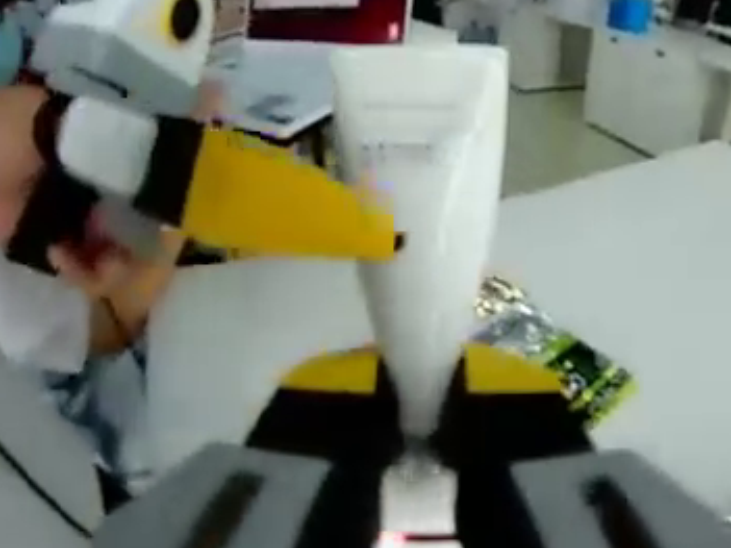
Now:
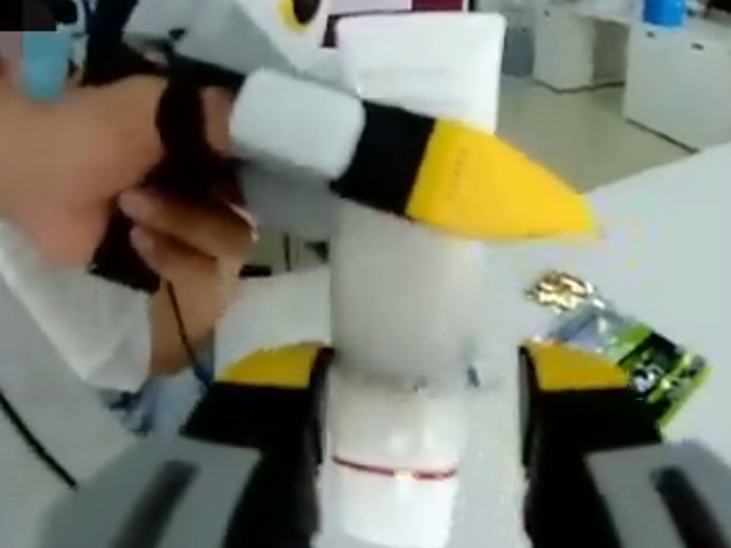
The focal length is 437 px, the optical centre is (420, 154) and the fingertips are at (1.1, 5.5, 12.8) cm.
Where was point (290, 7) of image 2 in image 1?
[168, 26]
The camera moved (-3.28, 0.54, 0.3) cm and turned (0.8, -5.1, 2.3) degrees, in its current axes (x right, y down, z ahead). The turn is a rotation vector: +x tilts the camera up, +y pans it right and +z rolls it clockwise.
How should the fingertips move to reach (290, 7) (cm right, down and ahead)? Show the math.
In image 1: (168, 26)
Lens distortion: too large to triangulate
Estimated depth ≈ 16.2 cm
Right of the camera ≈ -5.2 cm
Down from the camera ≈ -5.9 cm
From the fingertips = (right, down, depth) - fingertips = (-5.2, -5.9, 16.2) - (1.1, 5.5, 12.8) = (-6.3, -11.4, 3.4) cm
Is that point where the fingertips would close? no
